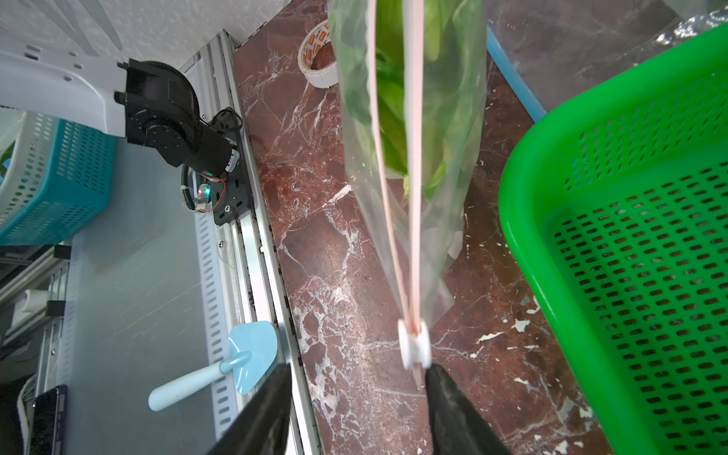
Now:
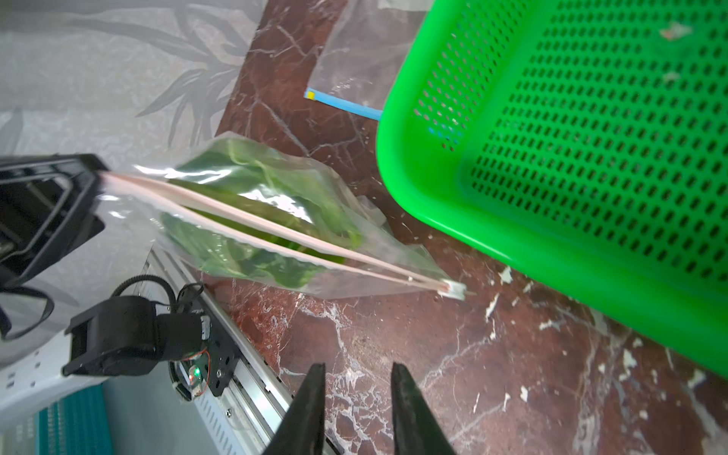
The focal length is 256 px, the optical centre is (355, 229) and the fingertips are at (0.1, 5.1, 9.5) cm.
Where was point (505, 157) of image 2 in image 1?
[608, 235]
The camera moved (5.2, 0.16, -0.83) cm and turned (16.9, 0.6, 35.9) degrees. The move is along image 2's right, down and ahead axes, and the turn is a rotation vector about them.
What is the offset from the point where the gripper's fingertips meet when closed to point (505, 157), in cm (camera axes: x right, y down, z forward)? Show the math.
Match in image 1: (608, 235)
Lens distortion: small
With the camera's turn undone = (608, 235) rotated by (-16.9, -0.6, -35.9) degrees = (573, 162)
Disparity in x = 573 - 505 = 68 px
Pixels from centre = 573 - 355 = 218 px
Depth = (focal length · move right - pixels from centre · move ahead) / disparity = (256 · 5.2 - 218 · (-0.83)) / 68 = (1331.2 - (-180.94)) / 68 = 1512.14 / 68 = 22.2 cm
Right of the camera ≈ 13.1 cm
Down from the camera ≈ -5.8 cm
From the fingertips = (right, down, depth) - fingertips = (13.1, -5.8, 22.2) - (0.1, 5.1, 9.5) = (13.0, -10.9, 12.7) cm
Would closing now pinch that exact spot? no
